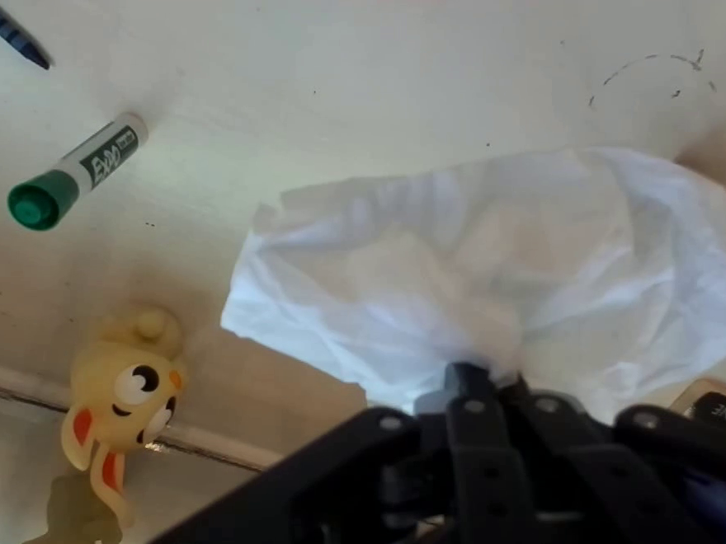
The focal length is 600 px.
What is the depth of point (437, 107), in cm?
33.5
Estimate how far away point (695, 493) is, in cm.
10.8
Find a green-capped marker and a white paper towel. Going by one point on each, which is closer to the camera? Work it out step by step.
Green-capped marker: pixel (42, 199), depth: about 22.6 cm
White paper towel: pixel (559, 266), depth: about 14.3 cm
Comparison: 14.3 < 22.6
Closer to the camera: white paper towel
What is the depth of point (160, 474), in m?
0.471
